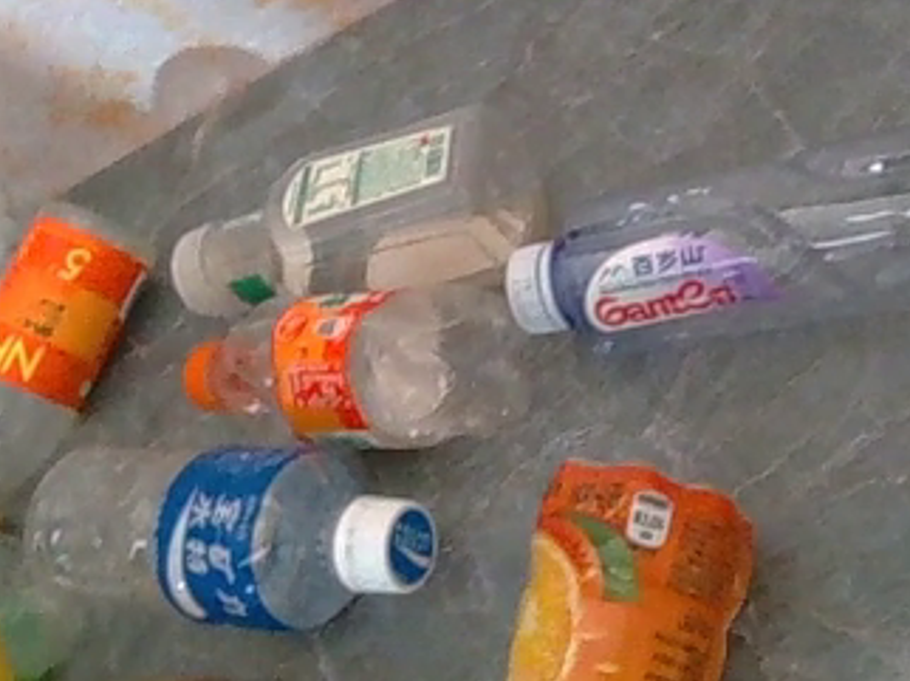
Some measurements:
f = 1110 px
If this photo were rotated 360 degrees, which side would the purple label @ x=665, y=278 be on, right or left? Right.
Pushed sideways the long way to the frame's border, which border does the purple label @ x=665, y=278 hit, right or left? Left.
